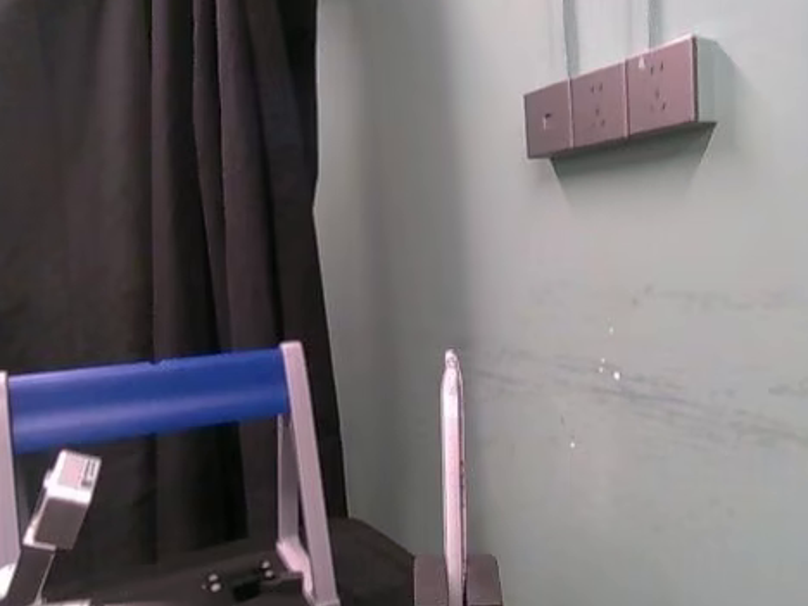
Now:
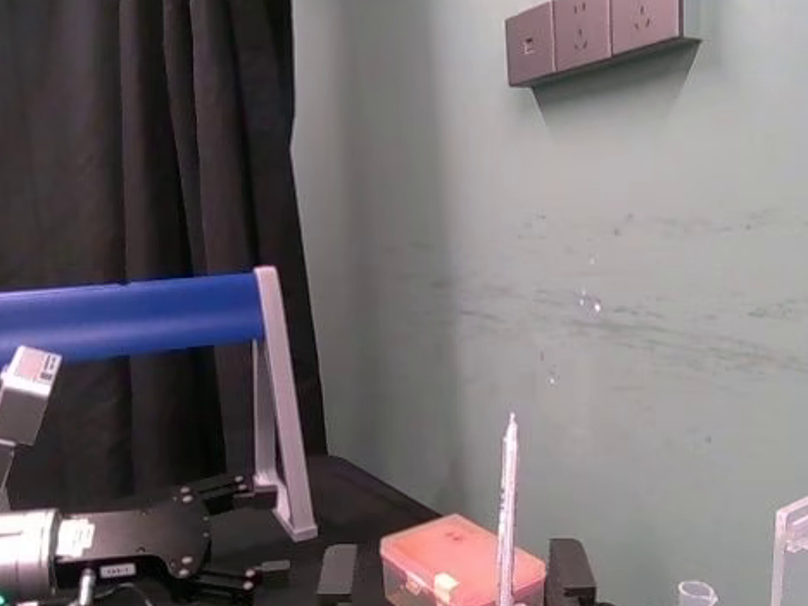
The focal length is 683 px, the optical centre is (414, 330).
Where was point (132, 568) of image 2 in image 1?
out of view
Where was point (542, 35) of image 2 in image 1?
[561, 111]
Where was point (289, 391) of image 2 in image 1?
[313, 465]
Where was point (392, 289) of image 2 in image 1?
[412, 345]
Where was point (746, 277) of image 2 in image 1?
[765, 354]
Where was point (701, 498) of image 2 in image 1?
[724, 572]
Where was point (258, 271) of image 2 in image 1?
[283, 347]
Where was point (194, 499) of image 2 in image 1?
[222, 588]
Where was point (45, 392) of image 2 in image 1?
[86, 500]
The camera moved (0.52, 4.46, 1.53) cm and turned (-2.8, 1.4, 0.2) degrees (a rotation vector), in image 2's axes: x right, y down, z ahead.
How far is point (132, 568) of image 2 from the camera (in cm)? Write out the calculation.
Match in image 1: out of view, so can't triangulate
Estimated depth ≈ 44.5 cm
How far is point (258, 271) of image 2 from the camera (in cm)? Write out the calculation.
Match in image 1: (283, 347)
Lens distortion: small
Without the rotation = (283, 347) rotated by (2.8, -1.4, -0.2) degrees = (266, 314)
Parallax in y = 314 − 271 = 43 px
Pixels from centre = 314 − 330 = -16 px
Depth = (focal length × move down − pixels from centre × move ahead) / parallax = (683 × 4.46 − (-16) × 1.53) / 43 = (3046.18 − (-24.48)) / 43 = 3070.66 / 43 = 71.4 cm
